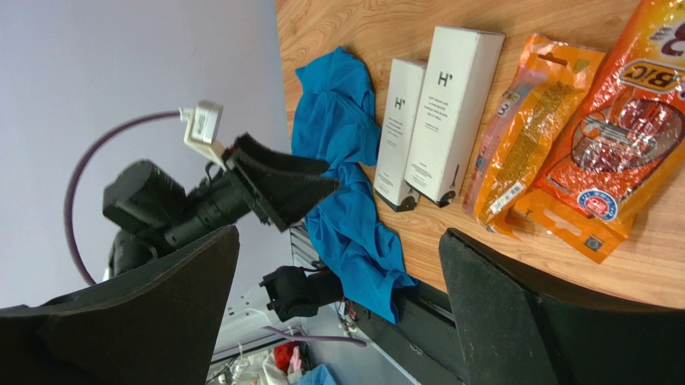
Operator: Locate the white label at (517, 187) relative to the gripper fingertips. Express the answer as x, y, z in centimeters on the camera axes x right, y down, z forward.
Robot: [14.7, -2.0, 13.0]
